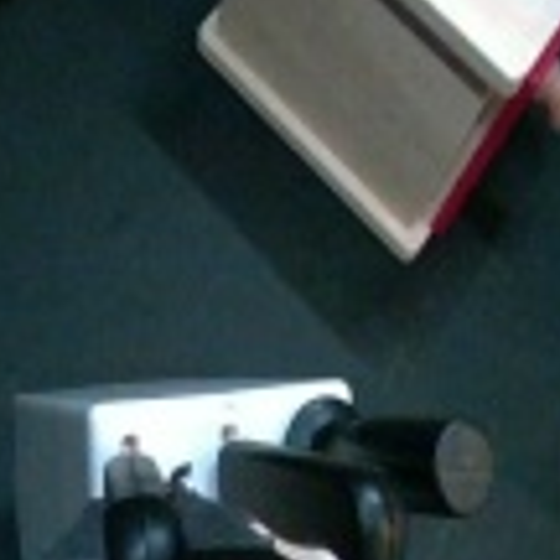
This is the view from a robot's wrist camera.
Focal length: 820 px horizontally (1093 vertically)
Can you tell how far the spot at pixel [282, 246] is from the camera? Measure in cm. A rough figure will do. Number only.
43
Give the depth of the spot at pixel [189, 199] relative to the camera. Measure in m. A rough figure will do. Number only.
0.42
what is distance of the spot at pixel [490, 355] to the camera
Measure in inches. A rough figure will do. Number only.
17
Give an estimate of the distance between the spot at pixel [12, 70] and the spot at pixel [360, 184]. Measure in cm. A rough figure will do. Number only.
19
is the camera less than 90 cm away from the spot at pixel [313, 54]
yes
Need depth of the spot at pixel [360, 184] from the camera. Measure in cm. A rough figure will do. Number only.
45
